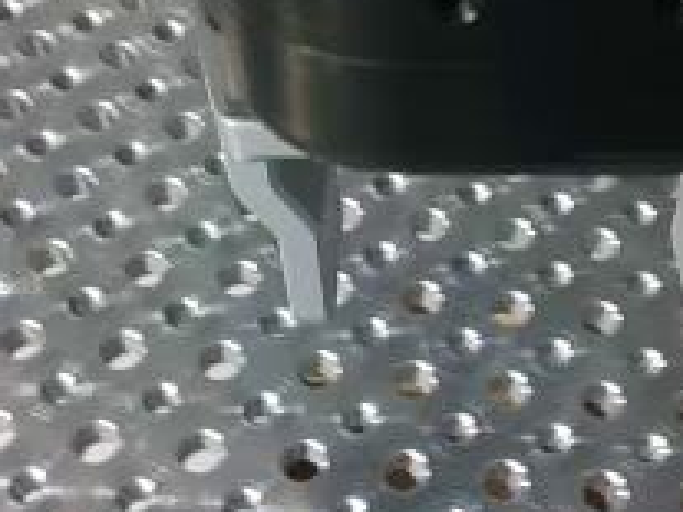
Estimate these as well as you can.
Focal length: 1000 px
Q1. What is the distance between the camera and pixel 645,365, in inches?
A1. From the lens, pixel 645,365 is about 8.5 inches away.

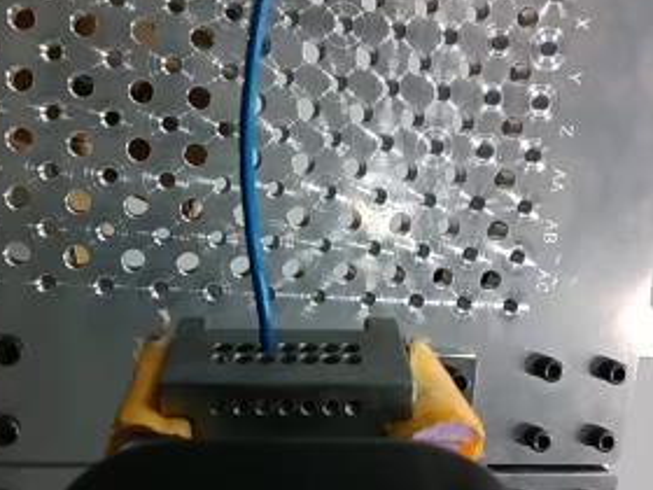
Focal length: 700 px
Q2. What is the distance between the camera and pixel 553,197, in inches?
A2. From the lens, pixel 553,197 is about 11.3 inches away.

